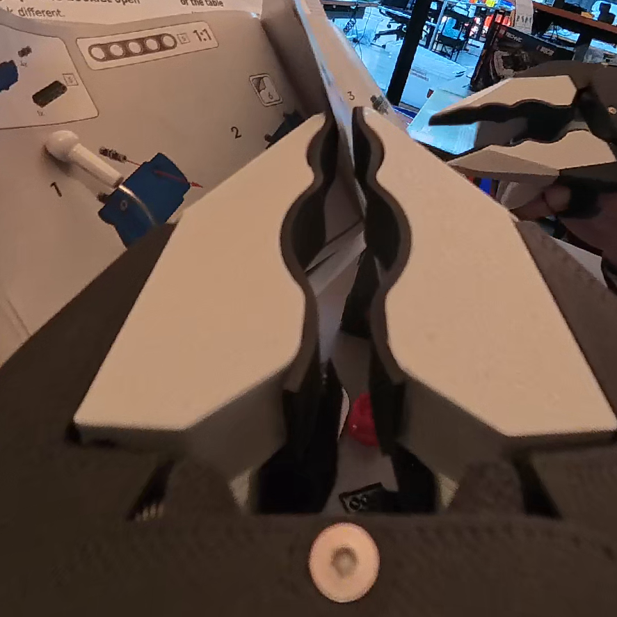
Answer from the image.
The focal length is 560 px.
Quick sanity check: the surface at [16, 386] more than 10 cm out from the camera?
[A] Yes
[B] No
B
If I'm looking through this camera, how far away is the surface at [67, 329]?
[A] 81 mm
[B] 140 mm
A
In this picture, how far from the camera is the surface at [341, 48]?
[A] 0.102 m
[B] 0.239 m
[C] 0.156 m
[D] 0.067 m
C
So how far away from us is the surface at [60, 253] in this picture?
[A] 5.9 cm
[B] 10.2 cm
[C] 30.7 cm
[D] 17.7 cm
D
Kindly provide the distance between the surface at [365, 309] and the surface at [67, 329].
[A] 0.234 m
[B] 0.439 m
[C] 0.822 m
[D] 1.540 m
B
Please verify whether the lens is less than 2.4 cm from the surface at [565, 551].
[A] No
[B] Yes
A
